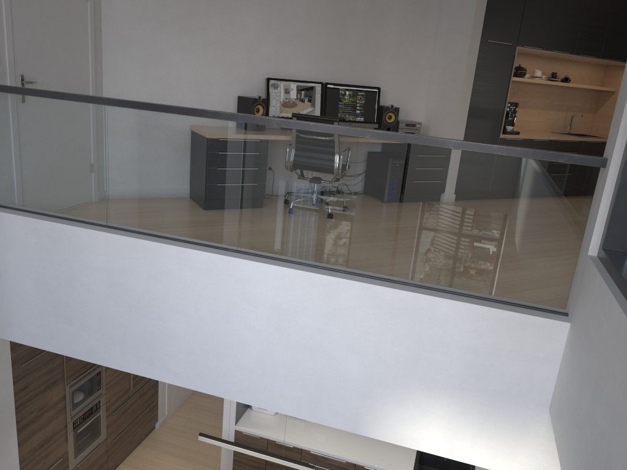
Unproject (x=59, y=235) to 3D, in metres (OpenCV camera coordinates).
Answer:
(-1.81, 0.00, 3.86)

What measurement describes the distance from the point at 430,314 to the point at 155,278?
6.06 ft

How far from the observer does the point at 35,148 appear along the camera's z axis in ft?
12.7

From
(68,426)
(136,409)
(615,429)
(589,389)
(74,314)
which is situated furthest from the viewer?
(136,409)

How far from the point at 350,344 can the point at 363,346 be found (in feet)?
0.27

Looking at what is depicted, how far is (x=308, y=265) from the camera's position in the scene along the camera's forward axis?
3457 mm

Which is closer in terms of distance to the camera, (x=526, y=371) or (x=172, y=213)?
(x=526, y=371)

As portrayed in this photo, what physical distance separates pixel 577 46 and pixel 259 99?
14.2 feet

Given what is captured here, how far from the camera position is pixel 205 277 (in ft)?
11.8

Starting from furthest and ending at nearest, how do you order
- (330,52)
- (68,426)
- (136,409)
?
(136,409), (330,52), (68,426)

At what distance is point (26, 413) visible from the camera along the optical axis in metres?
4.81

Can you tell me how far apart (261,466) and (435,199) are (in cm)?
432

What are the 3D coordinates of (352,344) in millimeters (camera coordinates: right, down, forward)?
(244, 689, 3402)

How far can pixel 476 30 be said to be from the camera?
20.1 ft

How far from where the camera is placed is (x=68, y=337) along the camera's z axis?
4082 millimetres

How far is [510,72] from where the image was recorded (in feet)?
21.5

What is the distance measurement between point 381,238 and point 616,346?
1445 millimetres

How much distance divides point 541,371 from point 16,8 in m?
4.35

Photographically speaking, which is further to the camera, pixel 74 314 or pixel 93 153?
pixel 74 314

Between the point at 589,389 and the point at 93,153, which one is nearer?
the point at 589,389

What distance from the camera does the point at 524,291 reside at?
311cm

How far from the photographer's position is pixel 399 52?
21.1 feet

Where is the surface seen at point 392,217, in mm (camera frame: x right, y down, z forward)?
(468, -104, 3229)
